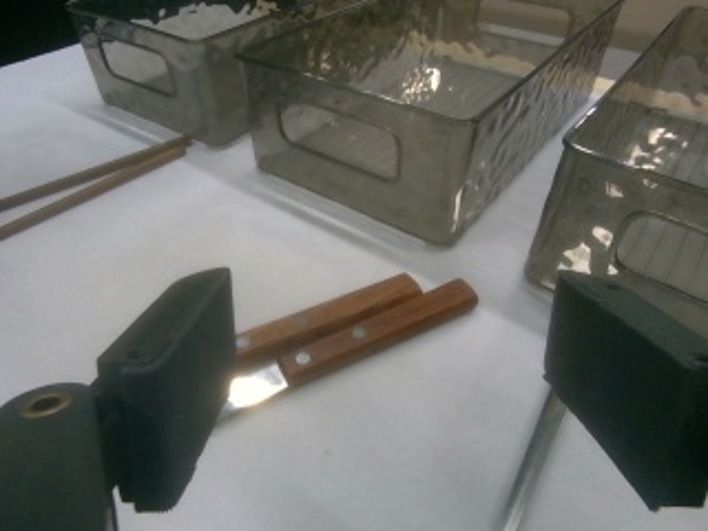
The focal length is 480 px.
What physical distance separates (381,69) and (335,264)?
9.03 inches

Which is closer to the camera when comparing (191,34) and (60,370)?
(60,370)

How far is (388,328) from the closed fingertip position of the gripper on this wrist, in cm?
10.4

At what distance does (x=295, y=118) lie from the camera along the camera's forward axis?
0.28m

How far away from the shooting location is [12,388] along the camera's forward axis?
0.20 meters

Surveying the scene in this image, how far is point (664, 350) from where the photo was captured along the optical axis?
6.9cm

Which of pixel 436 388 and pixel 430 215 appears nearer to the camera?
pixel 436 388

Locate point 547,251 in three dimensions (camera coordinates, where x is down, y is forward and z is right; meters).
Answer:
(-0.007, 0.226, 0.090)

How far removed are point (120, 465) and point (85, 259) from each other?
229mm

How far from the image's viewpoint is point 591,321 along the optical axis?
85mm

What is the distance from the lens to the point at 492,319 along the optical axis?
0.757 ft

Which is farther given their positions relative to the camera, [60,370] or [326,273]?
[326,273]

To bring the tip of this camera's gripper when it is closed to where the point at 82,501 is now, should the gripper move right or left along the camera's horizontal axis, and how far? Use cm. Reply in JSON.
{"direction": "left", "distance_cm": 3.4}

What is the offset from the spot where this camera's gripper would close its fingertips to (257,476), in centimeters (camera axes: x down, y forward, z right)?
(7.0, 6.4, -4.3)

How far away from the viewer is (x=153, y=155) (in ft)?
1.10

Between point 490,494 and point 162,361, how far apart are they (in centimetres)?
14.7

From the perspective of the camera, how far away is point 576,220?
0.21m

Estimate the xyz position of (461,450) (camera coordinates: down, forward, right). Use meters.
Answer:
(0.071, 0.185, 0.041)

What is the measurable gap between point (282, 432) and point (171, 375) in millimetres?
130

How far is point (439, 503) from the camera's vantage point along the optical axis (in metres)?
0.17

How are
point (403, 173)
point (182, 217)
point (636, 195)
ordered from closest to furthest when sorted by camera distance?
point (636, 195) → point (403, 173) → point (182, 217)

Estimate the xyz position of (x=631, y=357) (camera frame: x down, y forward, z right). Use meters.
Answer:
(0.014, 0.075, 0.043)

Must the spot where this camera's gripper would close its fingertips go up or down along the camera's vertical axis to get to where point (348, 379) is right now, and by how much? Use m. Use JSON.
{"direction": "down", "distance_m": 0.041}

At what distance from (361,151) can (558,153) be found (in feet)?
0.46

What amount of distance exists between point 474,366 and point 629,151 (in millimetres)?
229

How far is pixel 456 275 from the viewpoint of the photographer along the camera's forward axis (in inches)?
9.97

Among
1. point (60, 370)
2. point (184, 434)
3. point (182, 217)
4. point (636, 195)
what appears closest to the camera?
point (184, 434)
